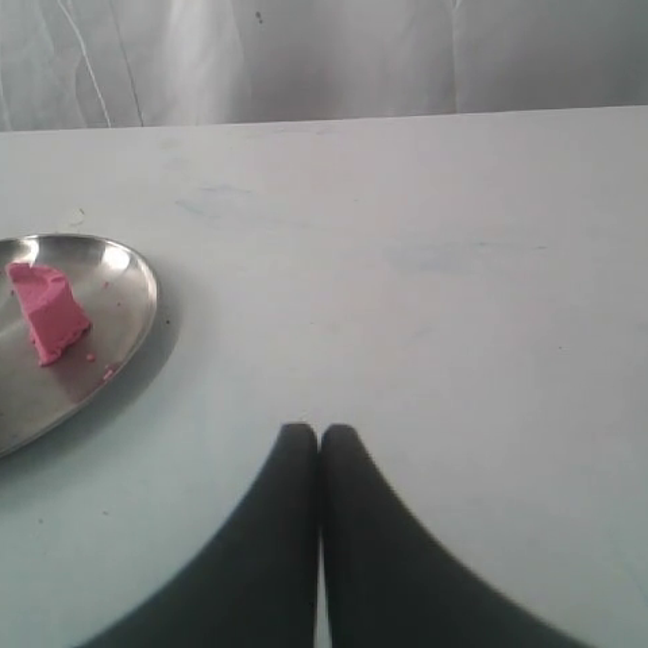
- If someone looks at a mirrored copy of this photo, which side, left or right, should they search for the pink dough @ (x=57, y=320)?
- Right.
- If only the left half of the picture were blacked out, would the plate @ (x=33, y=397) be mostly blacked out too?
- Yes.
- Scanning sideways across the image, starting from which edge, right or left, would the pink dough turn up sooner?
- Left.
